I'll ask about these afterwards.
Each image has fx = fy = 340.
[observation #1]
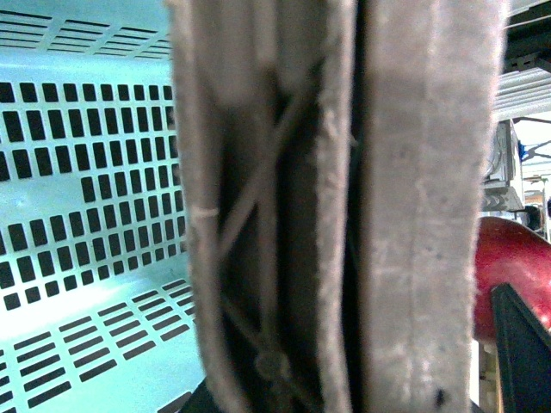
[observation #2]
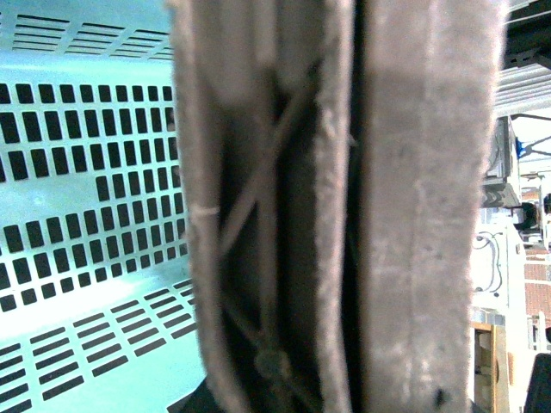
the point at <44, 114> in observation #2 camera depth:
0.24 metres
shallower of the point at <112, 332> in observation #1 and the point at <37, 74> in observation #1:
the point at <37, 74> in observation #1
